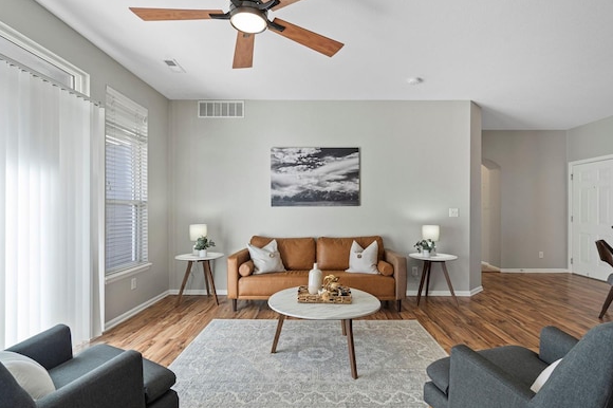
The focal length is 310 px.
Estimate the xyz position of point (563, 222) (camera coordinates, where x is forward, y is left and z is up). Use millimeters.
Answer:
(5806, -5053, -360)

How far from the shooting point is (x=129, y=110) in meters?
3.62

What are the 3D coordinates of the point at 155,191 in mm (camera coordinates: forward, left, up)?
(4149, 2005, 164)

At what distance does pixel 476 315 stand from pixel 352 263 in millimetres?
1541

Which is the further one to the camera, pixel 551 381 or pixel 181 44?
pixel 181 44

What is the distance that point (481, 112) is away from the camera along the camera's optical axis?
4.76 meters

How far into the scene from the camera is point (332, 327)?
315 centimetres

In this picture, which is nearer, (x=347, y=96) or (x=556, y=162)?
(x=347, y=96)

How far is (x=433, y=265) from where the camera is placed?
4313mm

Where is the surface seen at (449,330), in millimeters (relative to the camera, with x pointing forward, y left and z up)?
(3068, -1469, -1292)

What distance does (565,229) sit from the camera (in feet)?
19.0

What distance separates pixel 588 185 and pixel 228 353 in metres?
6.60

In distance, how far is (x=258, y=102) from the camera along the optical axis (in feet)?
14.6

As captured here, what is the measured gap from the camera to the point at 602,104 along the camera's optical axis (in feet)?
14.3

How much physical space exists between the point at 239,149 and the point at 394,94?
7.60ft

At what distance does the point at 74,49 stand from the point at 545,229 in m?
7.63

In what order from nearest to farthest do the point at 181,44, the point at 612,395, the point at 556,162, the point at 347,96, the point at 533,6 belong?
1. the point at 612,395
2. the point at 533,6
3. the point at 181,44
4. the point at 347,96
5. the point at 556,162

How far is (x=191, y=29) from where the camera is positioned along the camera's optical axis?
8.83 ft

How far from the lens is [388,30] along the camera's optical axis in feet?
8.55

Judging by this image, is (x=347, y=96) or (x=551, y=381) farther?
(x=347, y=96)

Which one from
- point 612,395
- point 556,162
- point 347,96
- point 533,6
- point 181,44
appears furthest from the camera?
point 556,162

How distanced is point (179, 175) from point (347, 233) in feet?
8.44

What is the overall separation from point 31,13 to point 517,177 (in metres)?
7.19
